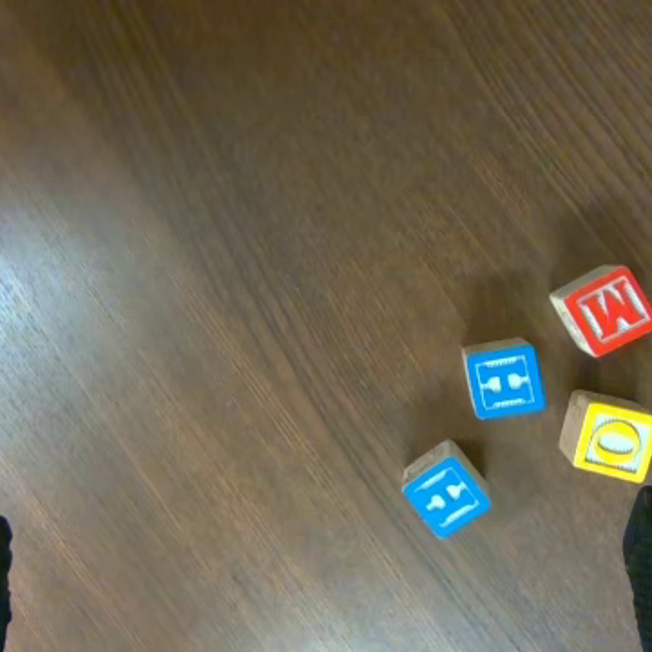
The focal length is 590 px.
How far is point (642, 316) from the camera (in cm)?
24.8
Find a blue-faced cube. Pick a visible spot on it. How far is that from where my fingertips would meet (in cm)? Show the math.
Where the fingertips would meet: pixel (294, 535), depth ≈ 9.5 cm
Blue-faced cube: pixel (502, 368), depth ≈ 26.2 cm
Ahead = object depth - fingertip depth = 26.2 - 9.5 = 16.7 cm
Right of the fingertips ≈ 9.1 cm
Down from the fingertips ≈ -1.5 cm
Straight-line distance = √(ahead² + right² + down²) = √(16.7² + 9.1² + (-1.5)²) = 19.1 cm
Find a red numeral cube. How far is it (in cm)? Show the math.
Pixel: (602, 306)
Opposite edges: (569, 330), (642, 290)
Apparent span = √((642 - 569)² + (330 - 290)²) = 83 px
Actual span ≈ 3.3 cm
Depth = focal length · actual span / apparent span = 590 · 3.3 / 83 = 23.5 cm
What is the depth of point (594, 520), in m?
0.289
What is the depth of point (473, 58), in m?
0.281
